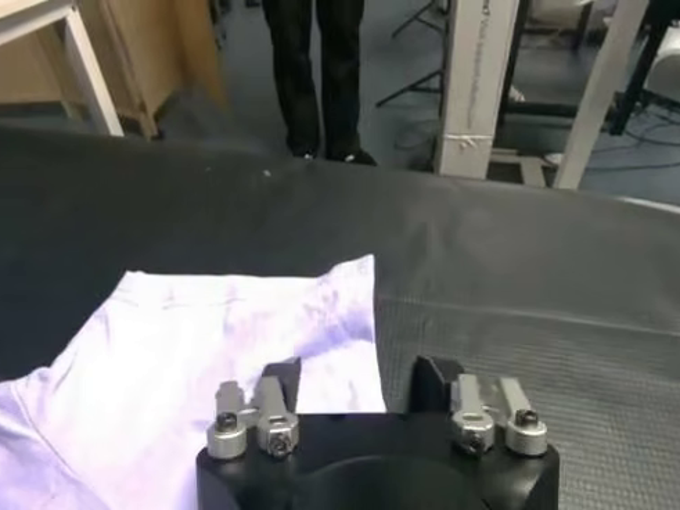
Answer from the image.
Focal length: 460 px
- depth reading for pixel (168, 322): 25.0 centimetres
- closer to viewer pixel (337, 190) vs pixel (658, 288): Pixel (658, 288)
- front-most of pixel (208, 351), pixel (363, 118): Pixel (208, 351)
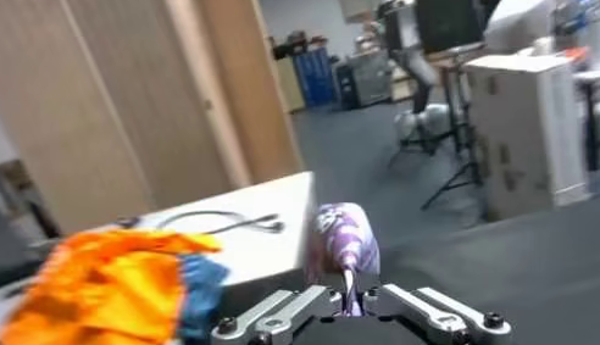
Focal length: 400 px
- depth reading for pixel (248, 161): 237.6 centimetres
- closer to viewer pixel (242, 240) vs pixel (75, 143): Pixel (242, 240)
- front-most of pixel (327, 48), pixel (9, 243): Pixel (9, 243)
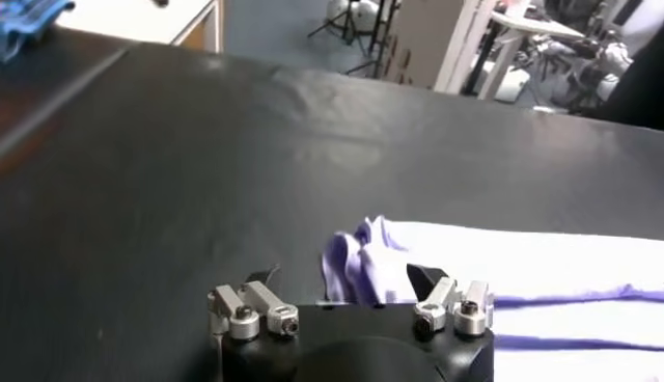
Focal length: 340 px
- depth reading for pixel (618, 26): 164.9 centimetres
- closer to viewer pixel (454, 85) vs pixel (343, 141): Pixel (343, 141)
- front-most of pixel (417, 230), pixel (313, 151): Pixel (417, 230)
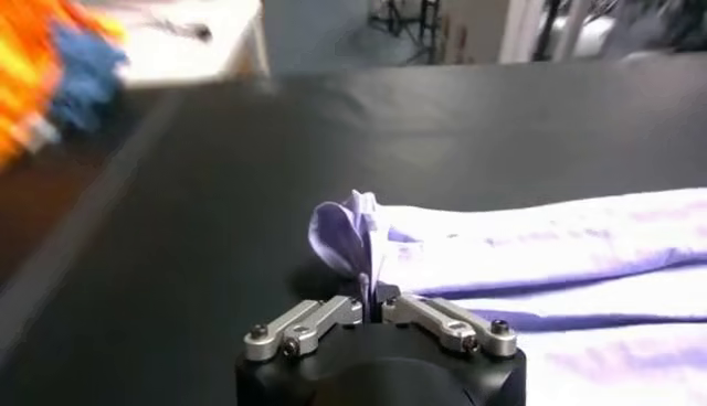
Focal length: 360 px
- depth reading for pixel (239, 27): 80.3 centimetres
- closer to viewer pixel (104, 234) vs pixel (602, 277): Pixel (602, 277)
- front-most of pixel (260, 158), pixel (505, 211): Pixel (505, 211)
